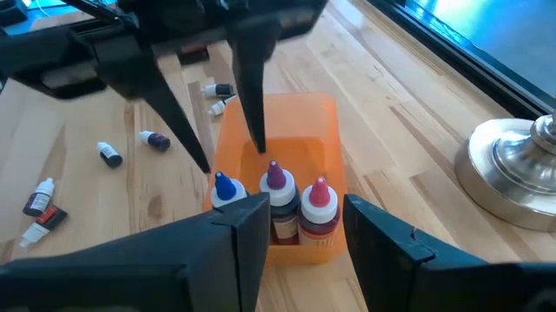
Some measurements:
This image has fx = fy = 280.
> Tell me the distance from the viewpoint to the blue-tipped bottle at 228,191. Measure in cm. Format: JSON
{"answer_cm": 20.4}
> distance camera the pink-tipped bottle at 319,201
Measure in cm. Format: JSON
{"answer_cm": 18.9}
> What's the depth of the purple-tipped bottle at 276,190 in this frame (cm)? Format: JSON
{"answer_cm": 21.0}
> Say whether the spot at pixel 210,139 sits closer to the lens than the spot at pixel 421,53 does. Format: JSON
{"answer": true}
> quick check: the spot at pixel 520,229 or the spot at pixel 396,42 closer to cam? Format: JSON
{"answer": "spot at pixel 520,229"}
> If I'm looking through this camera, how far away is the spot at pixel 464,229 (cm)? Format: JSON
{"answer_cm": 28.0}
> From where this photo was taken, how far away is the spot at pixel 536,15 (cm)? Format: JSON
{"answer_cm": 196.9}
